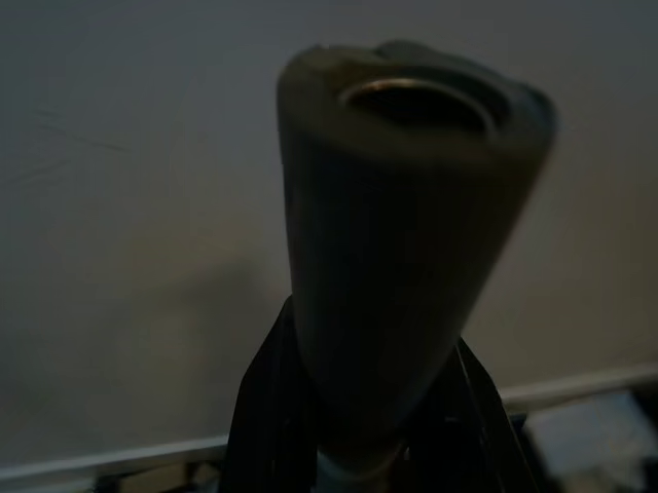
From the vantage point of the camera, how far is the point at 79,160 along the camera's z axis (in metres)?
0.26

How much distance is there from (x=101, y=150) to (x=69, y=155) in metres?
0.02

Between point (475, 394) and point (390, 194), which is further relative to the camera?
point (475, 394)

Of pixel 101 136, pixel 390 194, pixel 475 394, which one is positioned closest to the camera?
pixel 390 194

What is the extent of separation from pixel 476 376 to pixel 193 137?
0.23 m

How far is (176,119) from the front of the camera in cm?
24.6

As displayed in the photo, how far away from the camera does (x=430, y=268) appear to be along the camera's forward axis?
5.2cm

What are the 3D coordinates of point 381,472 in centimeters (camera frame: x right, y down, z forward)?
(1.0, 4.7, 8.4)

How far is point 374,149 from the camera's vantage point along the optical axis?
1.86 inches

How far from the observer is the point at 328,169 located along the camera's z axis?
0.05m

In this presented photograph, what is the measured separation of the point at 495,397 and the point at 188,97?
0.23 m

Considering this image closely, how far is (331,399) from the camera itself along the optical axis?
0.07m

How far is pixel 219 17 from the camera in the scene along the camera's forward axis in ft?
0.68

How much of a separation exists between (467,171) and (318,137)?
0.058ft

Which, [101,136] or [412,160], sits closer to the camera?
[412,160]

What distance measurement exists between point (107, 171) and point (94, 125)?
0.109 ft

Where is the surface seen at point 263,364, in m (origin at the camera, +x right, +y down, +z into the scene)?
(-0.012, 0.021, 0.071)

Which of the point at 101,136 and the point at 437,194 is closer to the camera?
the point at 437,194

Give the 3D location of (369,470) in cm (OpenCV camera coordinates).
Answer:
(0.7, 4.5, 8.1)

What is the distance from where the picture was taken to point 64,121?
0.24 m

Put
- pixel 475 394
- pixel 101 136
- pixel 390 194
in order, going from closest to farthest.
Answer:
pixel 390 194, pixel 475 394, pixel 101 136

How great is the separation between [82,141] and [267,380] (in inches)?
9.59

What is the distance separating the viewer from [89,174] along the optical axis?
268mm
